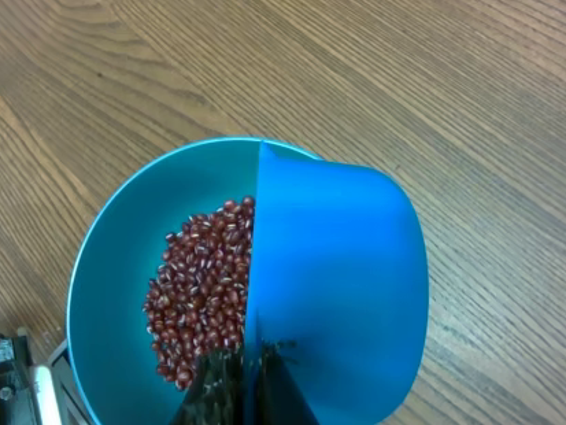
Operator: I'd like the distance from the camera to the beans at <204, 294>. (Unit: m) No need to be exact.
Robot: 0.26 m
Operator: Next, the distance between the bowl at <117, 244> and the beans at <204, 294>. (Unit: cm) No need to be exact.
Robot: 6 cm
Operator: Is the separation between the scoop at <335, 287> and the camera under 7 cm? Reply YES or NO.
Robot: NO
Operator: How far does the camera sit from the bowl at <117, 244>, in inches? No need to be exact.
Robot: 10 in
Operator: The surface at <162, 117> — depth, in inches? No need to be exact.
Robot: 14 in
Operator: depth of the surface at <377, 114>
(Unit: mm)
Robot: 328 mm
